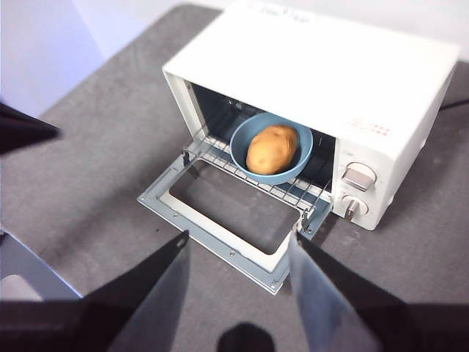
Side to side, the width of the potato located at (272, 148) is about 65 millimetres.
